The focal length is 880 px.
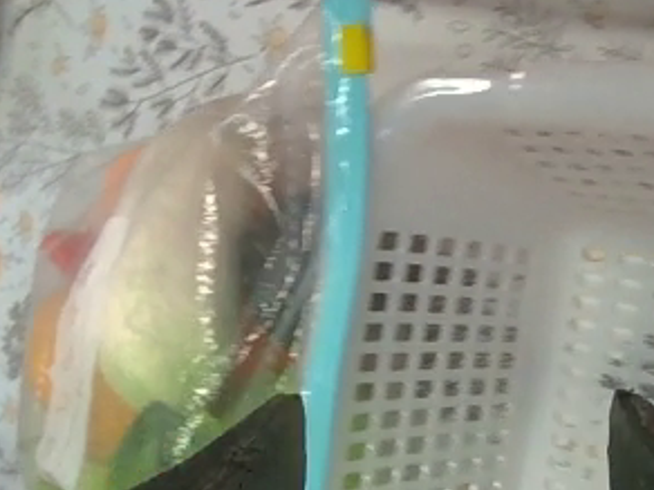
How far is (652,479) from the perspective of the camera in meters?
0.109

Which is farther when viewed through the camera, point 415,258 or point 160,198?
point 160,198

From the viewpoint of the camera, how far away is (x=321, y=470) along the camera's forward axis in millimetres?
292

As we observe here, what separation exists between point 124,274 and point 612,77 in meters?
0.186

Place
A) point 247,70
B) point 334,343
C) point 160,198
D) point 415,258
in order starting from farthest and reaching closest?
1. point 247,70
2. point 160,198
3. point 415,258
4. point 334,343

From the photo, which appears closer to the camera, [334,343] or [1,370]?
[334,343]

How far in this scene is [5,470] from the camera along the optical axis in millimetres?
584

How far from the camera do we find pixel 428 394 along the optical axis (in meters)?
0.319

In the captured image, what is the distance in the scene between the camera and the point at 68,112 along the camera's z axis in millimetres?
555

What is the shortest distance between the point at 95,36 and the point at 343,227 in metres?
0.318

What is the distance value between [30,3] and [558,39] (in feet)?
1.190

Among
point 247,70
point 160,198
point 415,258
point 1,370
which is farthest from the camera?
point 1,370

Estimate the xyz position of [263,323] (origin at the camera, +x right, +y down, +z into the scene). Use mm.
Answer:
(-22, 28, 315)

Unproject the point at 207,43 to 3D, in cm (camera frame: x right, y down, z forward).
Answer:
(-6.1, -10.5, 48.3)

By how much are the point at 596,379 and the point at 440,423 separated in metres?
0.067

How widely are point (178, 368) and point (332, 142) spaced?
0.100m

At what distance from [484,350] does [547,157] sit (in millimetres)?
91

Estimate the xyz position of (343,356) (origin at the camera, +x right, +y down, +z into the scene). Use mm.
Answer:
(6, 37, 292)

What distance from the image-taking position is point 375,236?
11.59 inches

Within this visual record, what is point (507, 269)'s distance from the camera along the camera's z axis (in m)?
0.339

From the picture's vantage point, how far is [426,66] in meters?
0.395

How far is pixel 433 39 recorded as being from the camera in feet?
1.290
